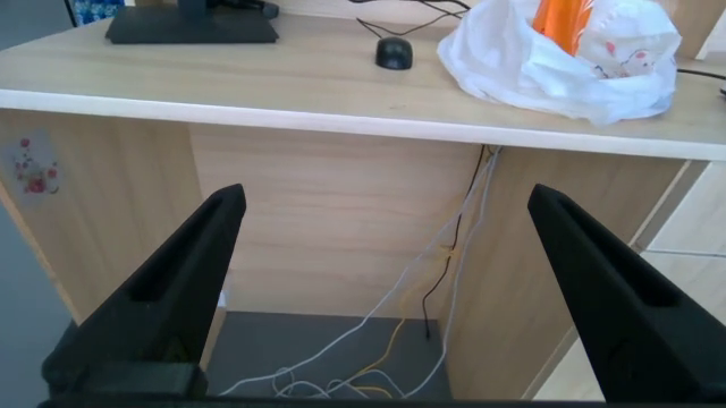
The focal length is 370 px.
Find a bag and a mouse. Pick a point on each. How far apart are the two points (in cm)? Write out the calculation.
Bag: at (606, 85), depth ≈ 33.8 cm
Mouse: at (394, 50), depth ≈ 50.2 cm
Offset across the image ≈ 20.9 cm
Depth offset = 50.2 - 33.8 = 16.4 cm
Distance = √(offset across the image² + depth offset²) = √(20.9² + 16.4²) = 26.6 cm
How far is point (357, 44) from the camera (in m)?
0.595
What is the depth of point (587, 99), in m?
0.352
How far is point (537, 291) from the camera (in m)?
0.701
